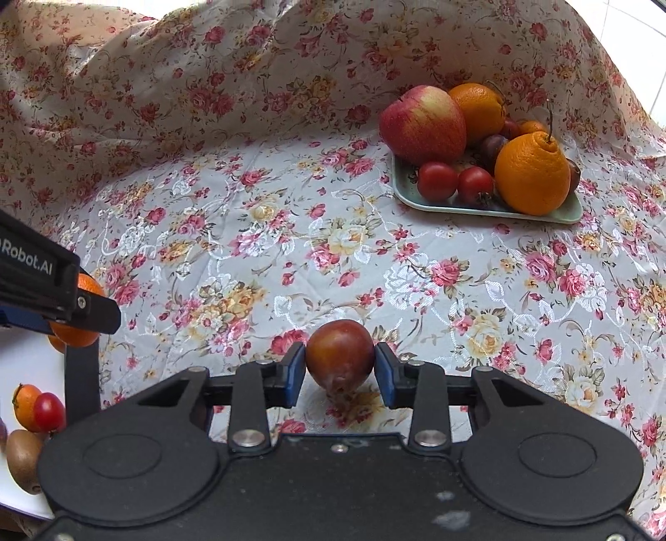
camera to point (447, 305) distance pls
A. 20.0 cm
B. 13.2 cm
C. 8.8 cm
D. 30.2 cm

A

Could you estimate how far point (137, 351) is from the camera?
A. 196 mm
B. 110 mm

A

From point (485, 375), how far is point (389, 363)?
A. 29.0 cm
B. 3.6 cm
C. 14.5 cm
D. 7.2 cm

B

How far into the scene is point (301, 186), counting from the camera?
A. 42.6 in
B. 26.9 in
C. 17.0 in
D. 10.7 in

D

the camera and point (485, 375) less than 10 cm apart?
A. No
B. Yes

B

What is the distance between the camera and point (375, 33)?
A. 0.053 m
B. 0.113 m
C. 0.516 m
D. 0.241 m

D

